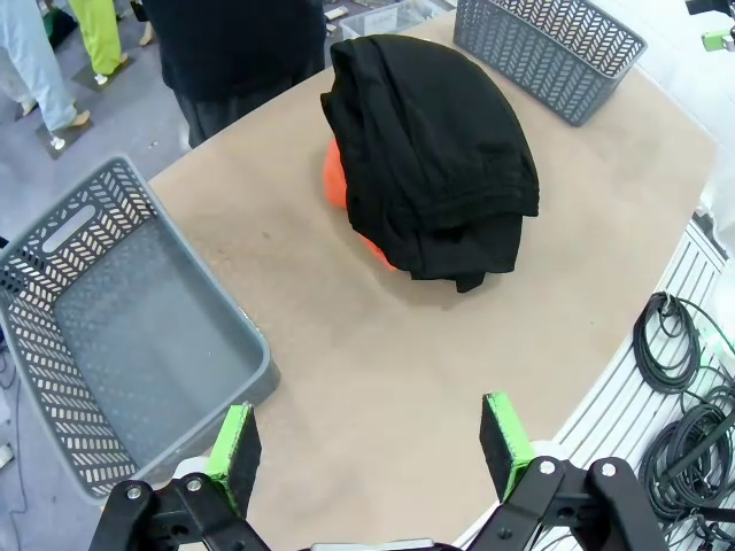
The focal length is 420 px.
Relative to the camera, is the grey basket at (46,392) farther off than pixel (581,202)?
no
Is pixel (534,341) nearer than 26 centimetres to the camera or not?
no
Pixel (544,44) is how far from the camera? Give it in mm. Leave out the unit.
512
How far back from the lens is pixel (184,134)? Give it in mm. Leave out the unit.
1648
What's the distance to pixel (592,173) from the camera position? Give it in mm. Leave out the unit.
556
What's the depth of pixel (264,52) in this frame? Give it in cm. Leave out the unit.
68.5
